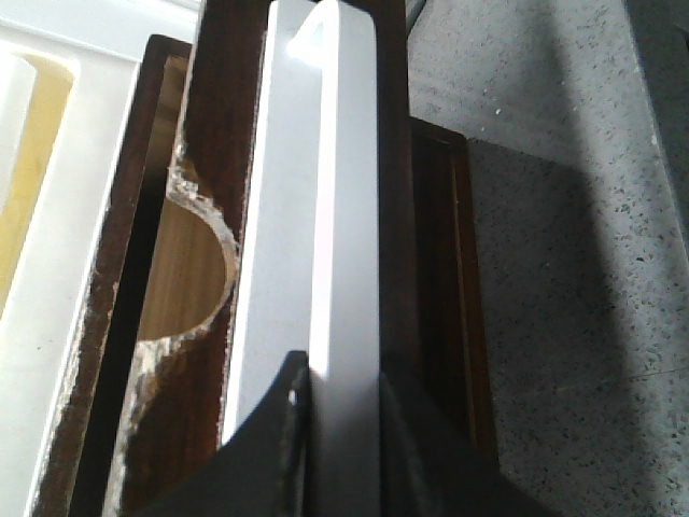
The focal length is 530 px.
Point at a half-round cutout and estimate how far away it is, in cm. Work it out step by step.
Location: (199, 269)
Edge pixels: (176, 334), (199, 218)
Apparent span = sqrt((199 - 176)**2 + (334 - 218)**2) = 118 px
True span ~ 3.0 cm
Distance = focal length * true span / apparent span = 530 * 3.0 / 118 = 13.5 cm
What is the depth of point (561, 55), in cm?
29.6
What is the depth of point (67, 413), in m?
0.20
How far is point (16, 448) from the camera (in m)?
0.20
